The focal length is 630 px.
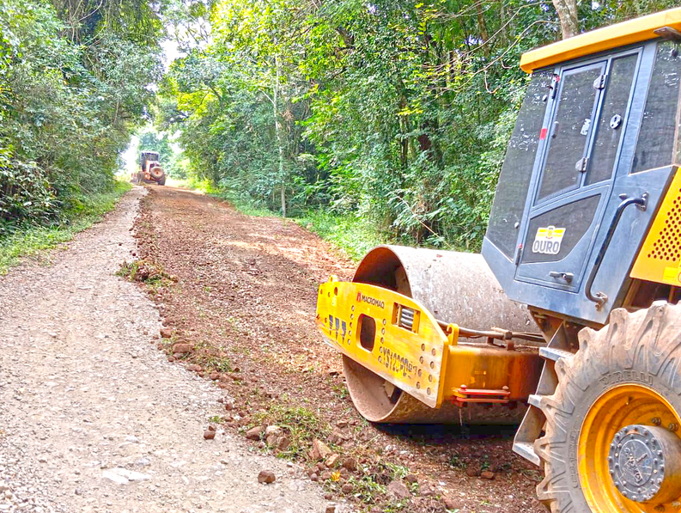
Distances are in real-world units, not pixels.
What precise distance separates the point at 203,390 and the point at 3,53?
7411mm

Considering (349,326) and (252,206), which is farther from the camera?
(252,206)

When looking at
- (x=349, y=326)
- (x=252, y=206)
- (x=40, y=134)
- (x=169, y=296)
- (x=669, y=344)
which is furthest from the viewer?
(x=252, y=206)

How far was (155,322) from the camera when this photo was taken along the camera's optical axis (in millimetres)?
6481

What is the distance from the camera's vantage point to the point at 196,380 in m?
5.07

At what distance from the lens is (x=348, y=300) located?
5.06 m

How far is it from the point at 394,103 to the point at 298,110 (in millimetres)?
14098

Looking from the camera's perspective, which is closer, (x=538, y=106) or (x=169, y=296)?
(x=538, y=106)

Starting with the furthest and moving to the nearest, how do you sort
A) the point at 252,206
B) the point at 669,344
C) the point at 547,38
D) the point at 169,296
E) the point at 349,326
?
the point at 252,206
the point at 547,38
the point at 169,296
the point at 349,326
the point at 669,344

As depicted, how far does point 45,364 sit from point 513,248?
376 centimetres

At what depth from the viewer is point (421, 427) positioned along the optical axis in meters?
4.80

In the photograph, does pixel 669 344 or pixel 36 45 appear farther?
pixel 36 45

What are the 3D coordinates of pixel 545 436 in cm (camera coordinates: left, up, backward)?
(-97, -86, -299)

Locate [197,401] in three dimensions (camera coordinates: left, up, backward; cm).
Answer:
(107, -108, -464)

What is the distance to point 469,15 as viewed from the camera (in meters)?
10.9

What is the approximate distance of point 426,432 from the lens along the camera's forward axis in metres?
4.71

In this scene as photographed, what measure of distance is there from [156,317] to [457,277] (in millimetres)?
3599

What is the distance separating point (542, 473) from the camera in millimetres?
4103

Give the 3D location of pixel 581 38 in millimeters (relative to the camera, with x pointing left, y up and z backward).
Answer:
(-1267, 1145, -3374)

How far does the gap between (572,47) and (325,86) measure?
1159 cm

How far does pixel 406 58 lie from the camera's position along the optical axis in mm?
11709

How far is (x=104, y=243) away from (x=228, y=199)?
59.0ft

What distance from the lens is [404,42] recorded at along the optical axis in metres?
11.8
